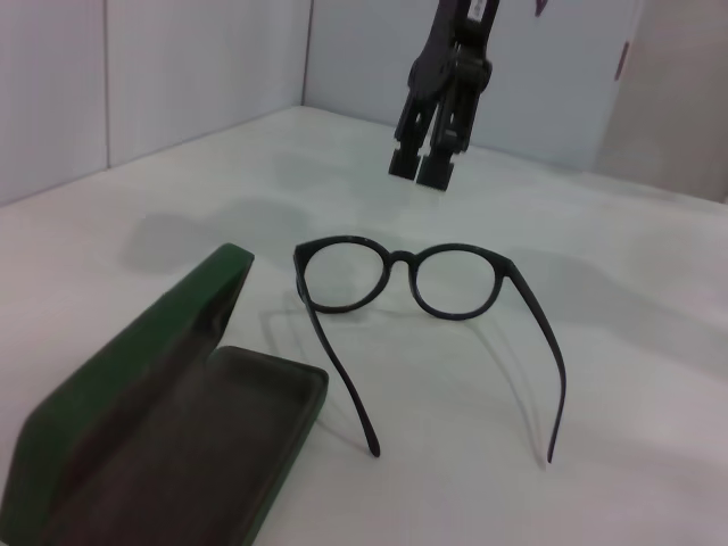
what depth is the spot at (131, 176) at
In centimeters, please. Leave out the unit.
63

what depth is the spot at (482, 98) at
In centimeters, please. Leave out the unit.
87

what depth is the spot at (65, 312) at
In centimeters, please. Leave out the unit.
42

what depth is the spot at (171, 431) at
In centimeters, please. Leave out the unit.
33

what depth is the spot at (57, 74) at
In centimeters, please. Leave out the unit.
54

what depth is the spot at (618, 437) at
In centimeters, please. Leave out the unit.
38

